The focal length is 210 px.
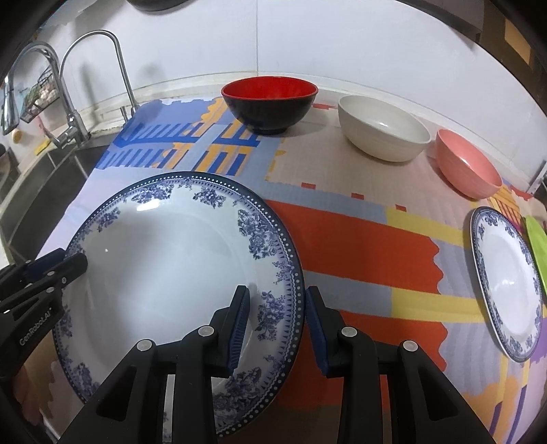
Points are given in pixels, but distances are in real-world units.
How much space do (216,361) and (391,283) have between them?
134mm

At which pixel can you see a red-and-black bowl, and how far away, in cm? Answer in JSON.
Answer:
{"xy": [269, 102], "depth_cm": 18.2}

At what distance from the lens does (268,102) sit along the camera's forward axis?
183 millimetres

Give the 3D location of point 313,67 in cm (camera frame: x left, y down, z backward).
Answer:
(-5.9, -27.1, -25.7)

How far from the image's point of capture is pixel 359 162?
0.732 feet

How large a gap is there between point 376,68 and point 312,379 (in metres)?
0.40

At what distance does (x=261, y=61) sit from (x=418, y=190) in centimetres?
31.0

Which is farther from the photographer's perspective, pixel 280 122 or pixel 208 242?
pixel 280 122

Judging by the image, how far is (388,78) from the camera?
0.23 metres

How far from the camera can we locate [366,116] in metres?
0.25

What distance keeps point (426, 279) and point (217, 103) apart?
1.263 ft

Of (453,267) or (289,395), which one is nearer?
(289,395)

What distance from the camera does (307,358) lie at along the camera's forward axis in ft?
0.37

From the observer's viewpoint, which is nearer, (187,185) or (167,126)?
(187,185)

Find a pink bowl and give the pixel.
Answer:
[468,167]

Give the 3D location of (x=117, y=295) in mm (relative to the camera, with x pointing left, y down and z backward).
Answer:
(117, 45, -118)

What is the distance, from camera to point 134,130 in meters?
0.28

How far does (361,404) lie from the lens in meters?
0.04

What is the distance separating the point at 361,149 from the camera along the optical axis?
22.1cm

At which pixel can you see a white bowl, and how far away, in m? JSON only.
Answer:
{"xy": [382, 136], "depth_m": 0.179}
